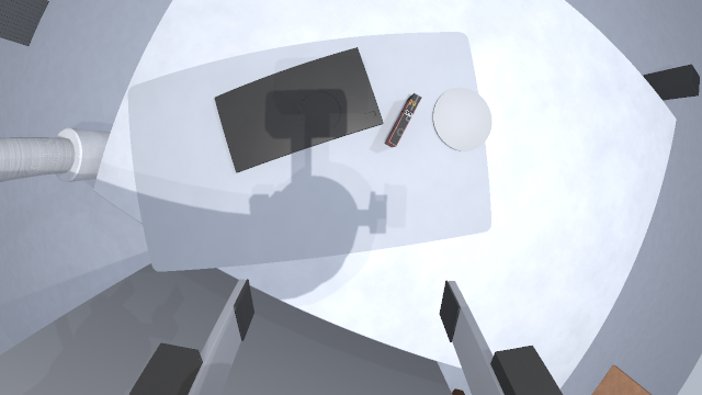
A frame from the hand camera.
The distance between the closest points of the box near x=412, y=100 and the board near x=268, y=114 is 1.3 centimetres.
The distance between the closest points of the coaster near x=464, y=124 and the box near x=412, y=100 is 2.6 centimetres.
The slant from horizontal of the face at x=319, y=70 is 0°.
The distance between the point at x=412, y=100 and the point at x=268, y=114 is 18.0 centimetres.
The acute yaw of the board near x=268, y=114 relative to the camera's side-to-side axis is 18°.
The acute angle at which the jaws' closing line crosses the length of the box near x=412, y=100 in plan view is 63°.
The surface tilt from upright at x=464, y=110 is 90°.
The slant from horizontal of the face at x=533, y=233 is 0°.
